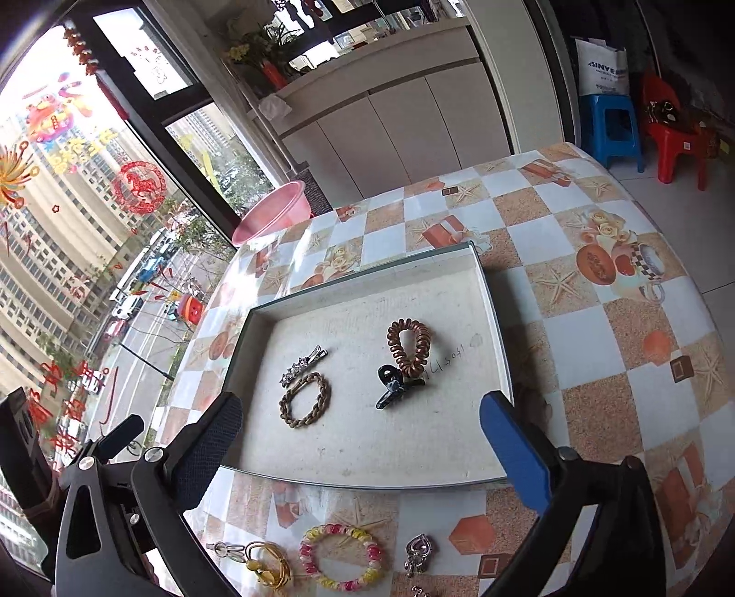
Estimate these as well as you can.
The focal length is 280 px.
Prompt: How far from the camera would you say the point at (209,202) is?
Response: 1.061 m

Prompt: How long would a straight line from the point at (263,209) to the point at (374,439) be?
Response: 1.256 m

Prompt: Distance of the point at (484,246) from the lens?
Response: 0.286 m

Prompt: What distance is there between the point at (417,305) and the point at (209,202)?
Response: 1.175 m

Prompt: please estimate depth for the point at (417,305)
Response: 0.281 m

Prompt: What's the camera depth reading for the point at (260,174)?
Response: 1.435 m

